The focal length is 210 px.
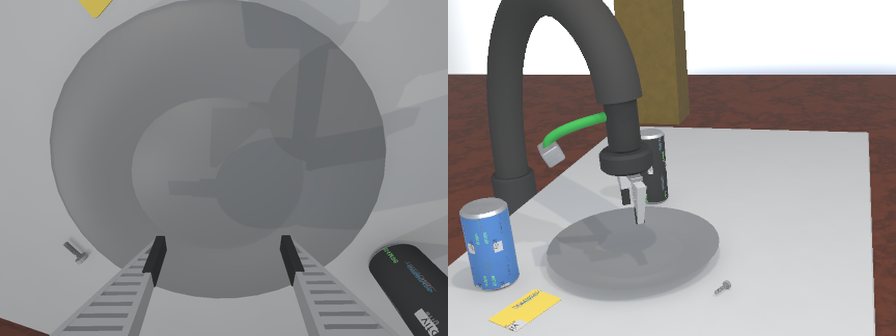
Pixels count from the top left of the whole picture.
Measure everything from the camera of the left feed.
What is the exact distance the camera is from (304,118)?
0.162 m

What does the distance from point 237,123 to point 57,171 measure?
150mm

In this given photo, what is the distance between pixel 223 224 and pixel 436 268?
19.7cm

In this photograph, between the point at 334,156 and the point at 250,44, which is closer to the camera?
the point at 250,44

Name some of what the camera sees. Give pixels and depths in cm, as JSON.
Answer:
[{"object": "bolt", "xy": [76, 252], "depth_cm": 23.1}, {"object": "plate", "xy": [217, 145], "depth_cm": 17.8}]

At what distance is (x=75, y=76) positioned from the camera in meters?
0.142

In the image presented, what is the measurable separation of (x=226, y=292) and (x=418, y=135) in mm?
234

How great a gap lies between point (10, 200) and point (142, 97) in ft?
0.595

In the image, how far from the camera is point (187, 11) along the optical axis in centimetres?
12.5

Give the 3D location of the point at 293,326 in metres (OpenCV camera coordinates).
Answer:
(0.095, 0.218, 0.293)

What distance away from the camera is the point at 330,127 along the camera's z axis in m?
0.161

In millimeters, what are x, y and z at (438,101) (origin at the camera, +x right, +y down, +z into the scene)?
(164, -50, 163)

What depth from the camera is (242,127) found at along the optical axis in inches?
6.71

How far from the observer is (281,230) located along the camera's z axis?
21.4cm

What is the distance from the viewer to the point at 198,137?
0.175m

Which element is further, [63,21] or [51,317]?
[51,317]

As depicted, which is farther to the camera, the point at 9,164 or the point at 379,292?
the point at 379,292

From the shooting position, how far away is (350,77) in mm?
139
